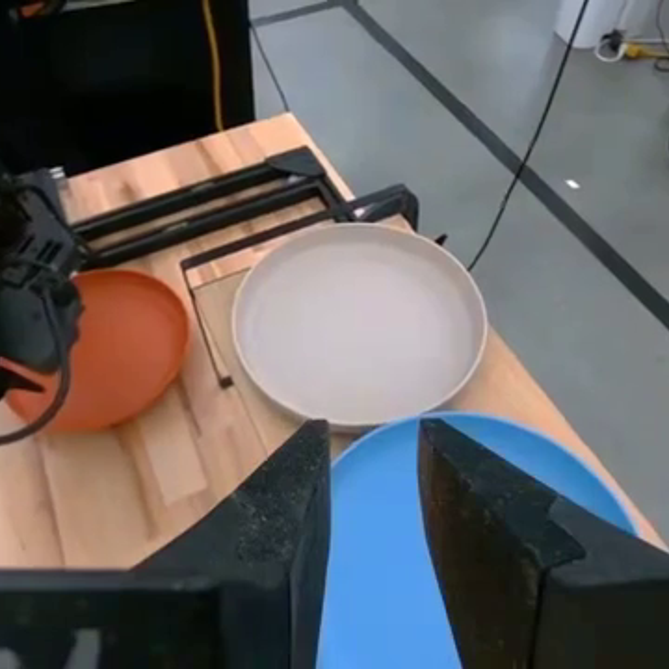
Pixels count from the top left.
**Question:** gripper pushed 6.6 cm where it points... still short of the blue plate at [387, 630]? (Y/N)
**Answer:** Y

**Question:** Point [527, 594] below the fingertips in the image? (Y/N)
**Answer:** Y

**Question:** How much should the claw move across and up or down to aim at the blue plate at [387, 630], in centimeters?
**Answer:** 2.6 cm to the right, then 21.9 cm down

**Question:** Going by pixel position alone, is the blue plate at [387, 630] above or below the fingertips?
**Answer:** below

